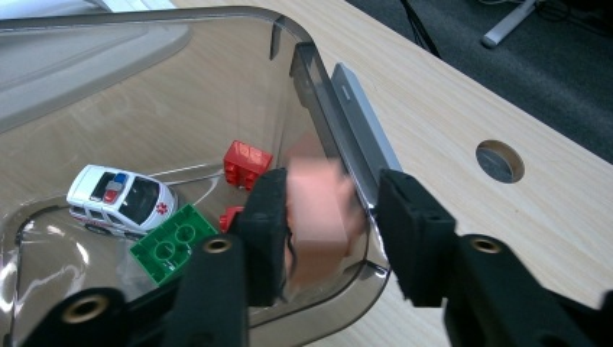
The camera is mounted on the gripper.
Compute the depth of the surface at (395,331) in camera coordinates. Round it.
around 0.22 metres
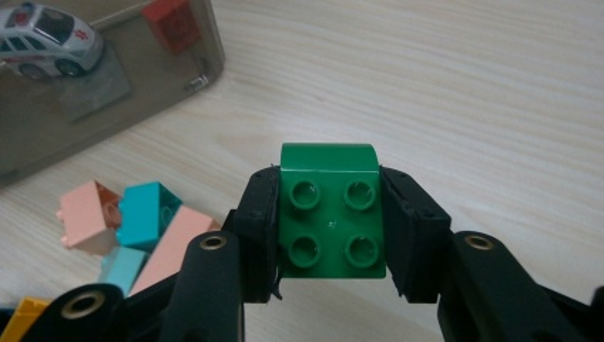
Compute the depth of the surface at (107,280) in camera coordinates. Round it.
around 0.14 metres
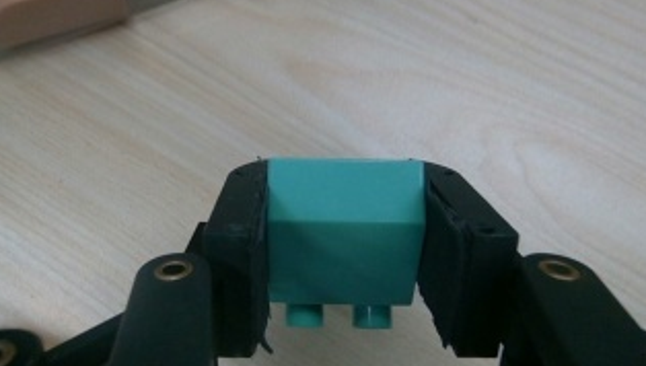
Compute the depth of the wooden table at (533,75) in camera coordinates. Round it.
around 0.17 metres
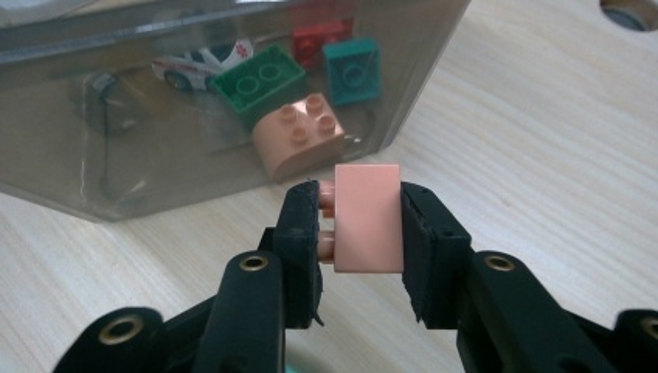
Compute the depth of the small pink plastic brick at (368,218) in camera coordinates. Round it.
around 0.10 metres
